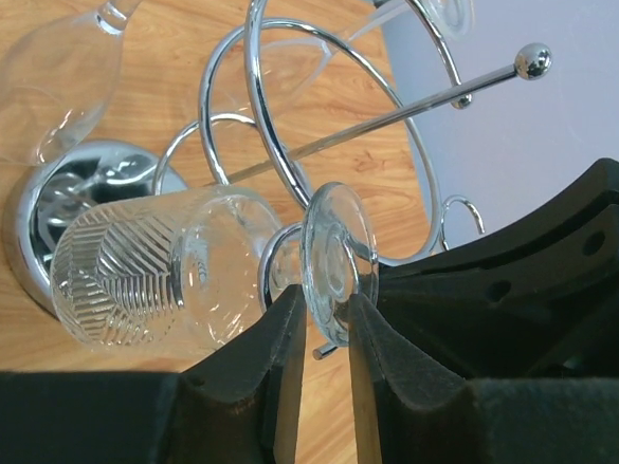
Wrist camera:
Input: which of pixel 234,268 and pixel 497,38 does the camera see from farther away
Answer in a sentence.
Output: Comparing pixel 234,268 with pixel 497,38, the object at greater depth is pixel 497,38.
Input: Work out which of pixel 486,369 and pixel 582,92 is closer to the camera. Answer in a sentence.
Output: Between pixel 486,369 and pixel 582,92, the lens is nearest to pixel 486,369.
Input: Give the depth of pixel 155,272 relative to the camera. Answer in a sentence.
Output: In camera coordinates, pixel 155,272 has a depth of 0.167 m.
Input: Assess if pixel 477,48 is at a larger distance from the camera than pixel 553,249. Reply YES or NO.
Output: YES.
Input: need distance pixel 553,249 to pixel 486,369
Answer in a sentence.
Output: The straight-line distance between pixel 553,249 and pixel 486,369 is 0.055 m.
